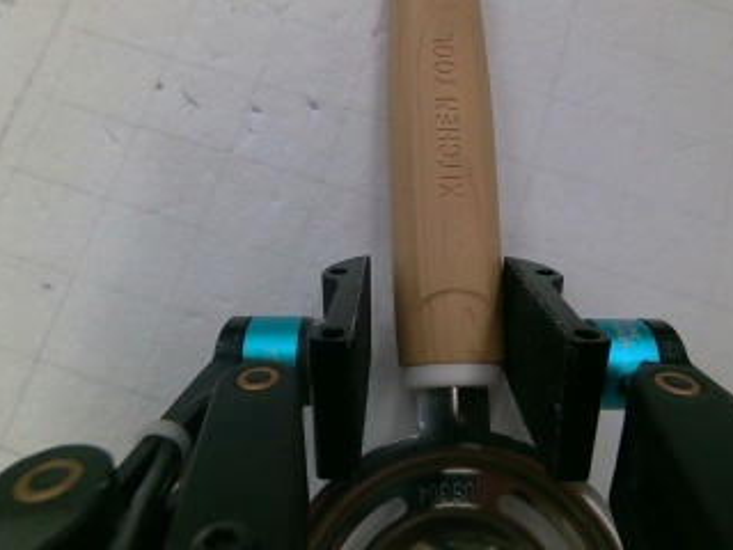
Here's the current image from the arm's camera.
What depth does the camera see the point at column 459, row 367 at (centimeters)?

Looks like 8.6 cm.

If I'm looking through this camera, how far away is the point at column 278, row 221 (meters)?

0.119 m.

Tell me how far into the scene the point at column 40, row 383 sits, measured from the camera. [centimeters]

11.3 cm.

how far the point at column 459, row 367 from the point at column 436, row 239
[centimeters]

Roughly 2.3 cm.

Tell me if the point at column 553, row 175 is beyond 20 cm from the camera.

no

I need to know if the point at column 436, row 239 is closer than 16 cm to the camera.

yes

